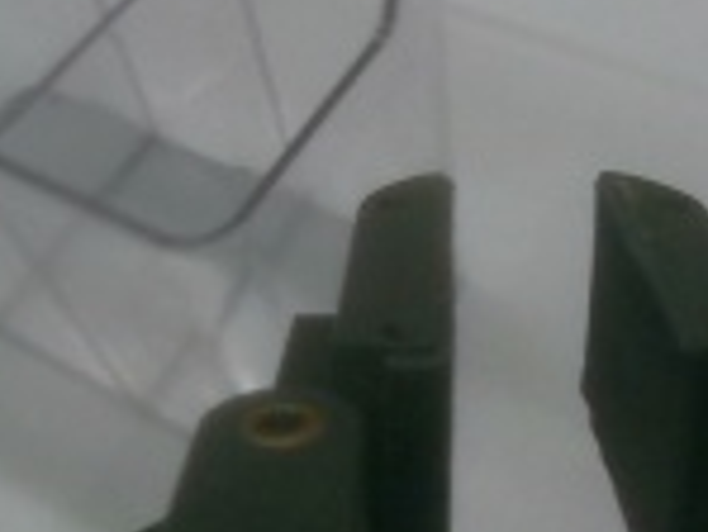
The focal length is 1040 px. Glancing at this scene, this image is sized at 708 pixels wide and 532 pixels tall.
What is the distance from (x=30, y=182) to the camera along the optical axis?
13.2cm

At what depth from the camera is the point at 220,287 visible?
0.432ft

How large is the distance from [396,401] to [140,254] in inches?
2.55

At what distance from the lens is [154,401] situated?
7.98 inches

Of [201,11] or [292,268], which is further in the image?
[201,11]

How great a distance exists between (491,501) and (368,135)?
8.0 cm

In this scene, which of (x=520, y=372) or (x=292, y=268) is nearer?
(x=292, y=268)

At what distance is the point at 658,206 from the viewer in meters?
0.09

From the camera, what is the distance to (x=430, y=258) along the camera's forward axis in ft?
0.29

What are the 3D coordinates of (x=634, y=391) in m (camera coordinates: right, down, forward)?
(0.023, 0.010, 0.084)

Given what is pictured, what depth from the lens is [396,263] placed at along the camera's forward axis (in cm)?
8.8

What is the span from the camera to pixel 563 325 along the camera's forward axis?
210 millimetres

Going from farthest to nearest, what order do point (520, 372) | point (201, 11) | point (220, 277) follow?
point (520, 372) > point (201, 11) > point (220, 277)

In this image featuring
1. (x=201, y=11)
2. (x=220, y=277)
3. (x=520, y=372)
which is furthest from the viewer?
(x=520, y=372)

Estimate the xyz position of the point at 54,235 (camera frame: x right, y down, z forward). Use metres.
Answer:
(-0.041, -0.005, 0.145)

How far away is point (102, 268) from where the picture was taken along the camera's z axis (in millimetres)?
145

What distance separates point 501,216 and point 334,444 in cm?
16.4

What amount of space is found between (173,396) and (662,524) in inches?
4.96

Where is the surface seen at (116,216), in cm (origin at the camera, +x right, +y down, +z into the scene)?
(-2.9, -0.6, 12.9)

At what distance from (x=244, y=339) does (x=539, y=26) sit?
145 millimetres

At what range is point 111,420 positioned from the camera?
212 millimetres

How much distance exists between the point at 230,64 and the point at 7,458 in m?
0.09
